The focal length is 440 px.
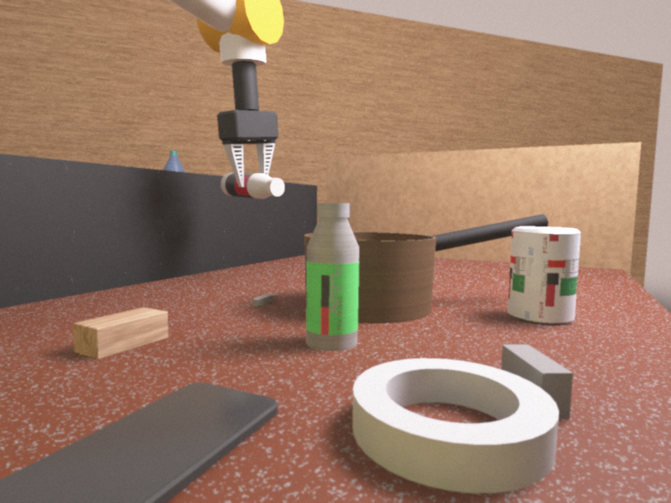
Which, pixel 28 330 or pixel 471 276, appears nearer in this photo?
pixel 28 330

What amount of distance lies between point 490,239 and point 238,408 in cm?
43.7

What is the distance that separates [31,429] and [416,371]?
236 mm

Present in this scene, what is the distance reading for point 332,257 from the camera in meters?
0.392

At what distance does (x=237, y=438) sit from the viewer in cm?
23.8

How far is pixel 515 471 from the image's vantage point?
0.671 ft

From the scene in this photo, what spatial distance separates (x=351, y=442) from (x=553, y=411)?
111 millimetres

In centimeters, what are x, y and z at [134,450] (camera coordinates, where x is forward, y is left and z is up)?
(22.0, 10.1, -10.0)

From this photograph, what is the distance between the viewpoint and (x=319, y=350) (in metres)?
0.403

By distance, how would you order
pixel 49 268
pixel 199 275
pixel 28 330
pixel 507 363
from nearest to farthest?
1. pixel 507 363
2. pixel 28 330
3. pixel 49 268
4. pixel 199 275

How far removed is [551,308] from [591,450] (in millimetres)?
276

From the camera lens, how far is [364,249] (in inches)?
19.20

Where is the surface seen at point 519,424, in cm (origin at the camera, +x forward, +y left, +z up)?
(22.0, -9.3, -8.7)

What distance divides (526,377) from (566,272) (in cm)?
24.5

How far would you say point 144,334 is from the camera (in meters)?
0.409

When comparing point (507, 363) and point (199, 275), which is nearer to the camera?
point (507, 363)

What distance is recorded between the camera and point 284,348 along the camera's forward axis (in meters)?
0.407

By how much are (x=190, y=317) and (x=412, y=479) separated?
36.9cm

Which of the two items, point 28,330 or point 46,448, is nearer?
point 46,448

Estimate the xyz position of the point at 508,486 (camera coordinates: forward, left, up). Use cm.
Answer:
(20.5, -8.1, -11.0)

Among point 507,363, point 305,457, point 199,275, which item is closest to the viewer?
point 305,457

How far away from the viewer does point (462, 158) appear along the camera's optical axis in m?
1.121

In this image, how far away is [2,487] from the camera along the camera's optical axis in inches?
7.48
